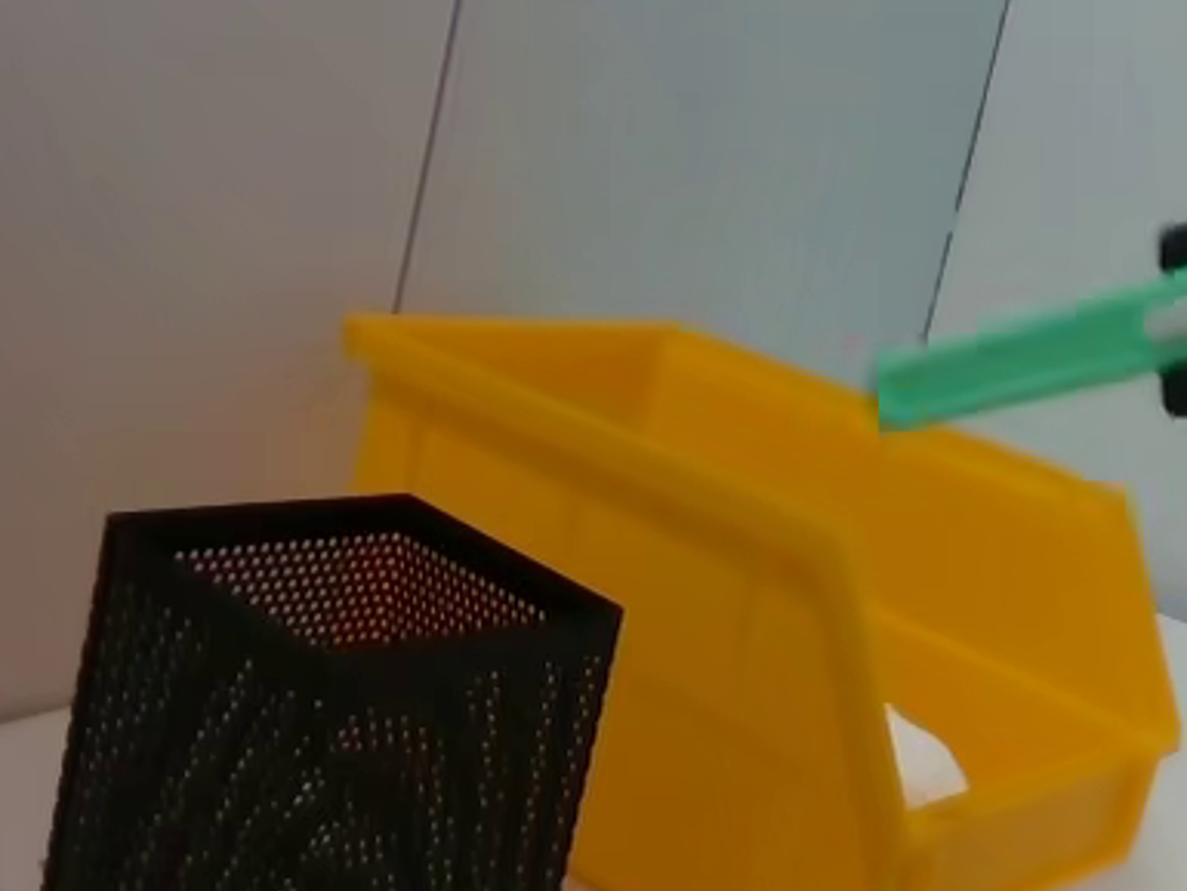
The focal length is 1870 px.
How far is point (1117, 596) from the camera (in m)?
0.536
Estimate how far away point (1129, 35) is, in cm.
92.4
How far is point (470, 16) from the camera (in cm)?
59.6
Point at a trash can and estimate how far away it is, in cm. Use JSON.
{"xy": [818, 685], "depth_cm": 43.9}
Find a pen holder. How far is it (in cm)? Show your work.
Position in the image: (309, 806)
Endpoints: (70, 730), (578, 816)
Size in the image = √((578 - 70)² + (816 - 730)²) = 515 px
Real size ≈ 9.8 cm
Depth = focal length × real size / size in the image = 1870 × 9.8 / 515 = 35.6 cm
